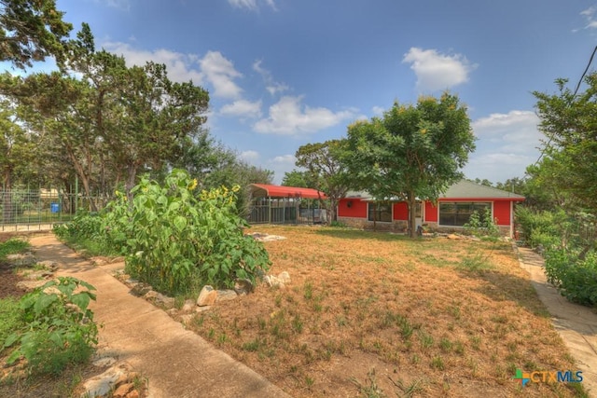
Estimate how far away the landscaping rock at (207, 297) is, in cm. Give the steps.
Opposite edges: (206, 284), (206, 306)
Real size ≈ 30.5 cm
Size in pixels = 306 - 284 = 22 px
Focal length ≈ 260 px
Depth = focal length × real size / size in pixels = 260 × 30.5 / 22 = 360.5 cm
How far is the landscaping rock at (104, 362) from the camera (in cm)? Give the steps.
Opposite edges: (92, 363), (116, 359)
Real size ≈ 21.8 cm
Size in pixels = √((116 - 92)² + (363 - 359)²) = 24 px
Depth = focal length × real size / size in pixels = 260 × 21.8 / 24 = 236.2 cm
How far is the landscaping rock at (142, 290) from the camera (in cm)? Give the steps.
Opposite edges: (131, 289), (151, 289)
Real size ≈ 32.8 cm
Size in pixels = 151 - 131 = 20 px
Depth = focal length × real size / size in pixels = 260 × 32.8 / 20 = 426.4 cm
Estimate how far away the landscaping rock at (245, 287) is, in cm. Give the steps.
Opposite edges: (234, 286), (254, 286)
Real size ≈ 33.3 cm
Size in pixels = 254 - 234 = 20 px
Depth = focal length × real size / size in pixels = 260 × 33.3 / 20 = 432.9 cm
